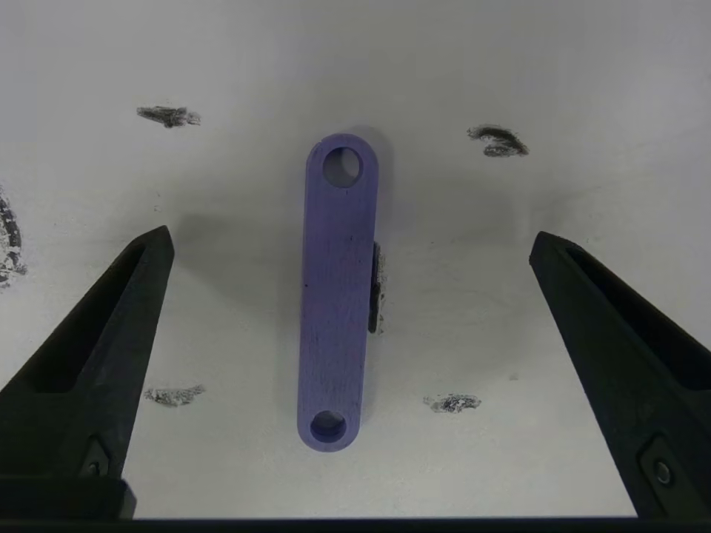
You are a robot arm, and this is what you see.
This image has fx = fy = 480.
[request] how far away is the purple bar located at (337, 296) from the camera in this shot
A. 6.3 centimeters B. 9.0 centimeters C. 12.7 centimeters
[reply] C. 12.7 centimeters
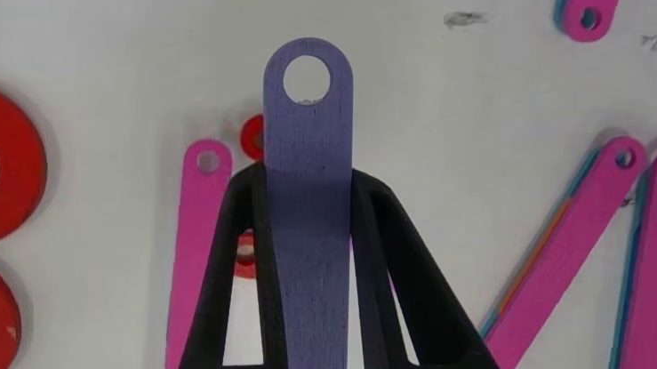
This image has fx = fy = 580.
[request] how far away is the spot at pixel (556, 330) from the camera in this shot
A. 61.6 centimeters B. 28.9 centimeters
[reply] B. 28.9 centimeters
